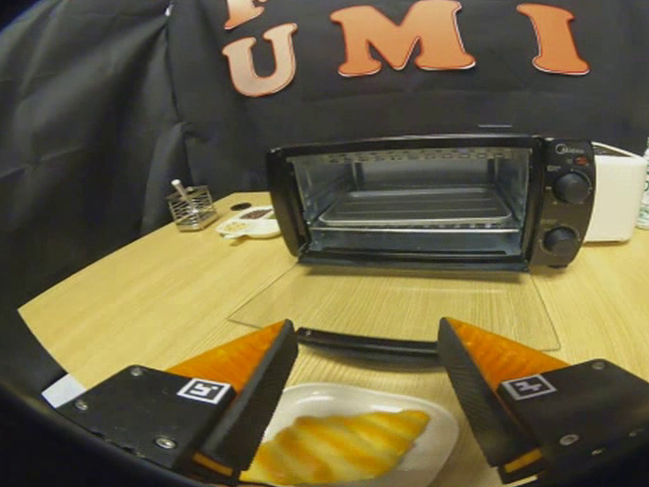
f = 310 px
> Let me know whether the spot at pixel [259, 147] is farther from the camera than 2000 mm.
nope
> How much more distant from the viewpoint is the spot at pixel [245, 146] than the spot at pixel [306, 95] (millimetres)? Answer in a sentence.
Subtracting the depth of the spot at pixel [306, 95] from that of the spot at pixel [245, 146] gives 184 mm.
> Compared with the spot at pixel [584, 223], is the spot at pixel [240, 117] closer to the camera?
nope
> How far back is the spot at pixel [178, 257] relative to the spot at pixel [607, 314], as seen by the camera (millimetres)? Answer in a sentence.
Measured from the camera, the spot at pixel [178, 257] sits behind the spot at pixel [607, 314] by 322 mm.
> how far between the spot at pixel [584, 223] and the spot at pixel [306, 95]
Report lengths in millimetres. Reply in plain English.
Straight-line distance, the spot at pixel [584, 223] to the spot at pixel [306, 95]: 799 mm.
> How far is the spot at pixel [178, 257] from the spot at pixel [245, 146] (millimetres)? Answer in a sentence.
A straight line from the spot at pixel [178, 257] to the spot at pixel [245, 146] would be 595 mm long.
